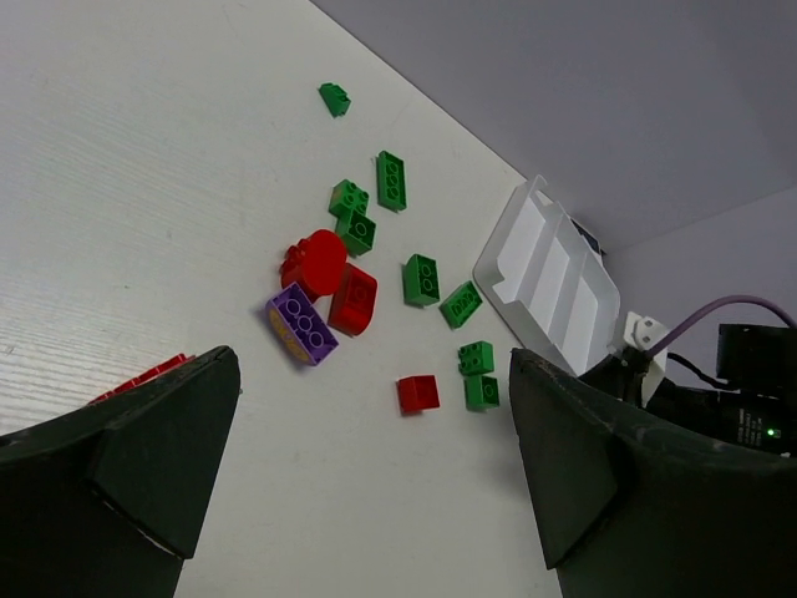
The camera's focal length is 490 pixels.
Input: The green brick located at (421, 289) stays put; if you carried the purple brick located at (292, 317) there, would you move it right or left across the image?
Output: right
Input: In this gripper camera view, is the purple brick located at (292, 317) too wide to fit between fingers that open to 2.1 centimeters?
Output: yes
